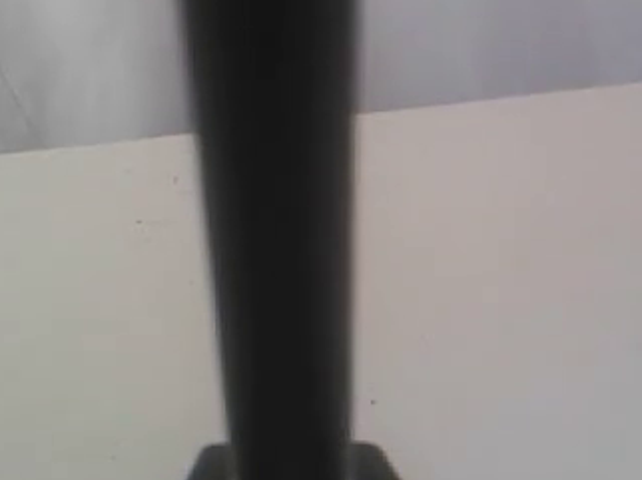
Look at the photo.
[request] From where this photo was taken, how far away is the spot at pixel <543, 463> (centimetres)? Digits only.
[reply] 36.2
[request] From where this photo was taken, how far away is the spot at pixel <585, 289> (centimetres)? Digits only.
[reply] 41.2
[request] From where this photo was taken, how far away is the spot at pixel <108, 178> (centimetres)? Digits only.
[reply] 56.3
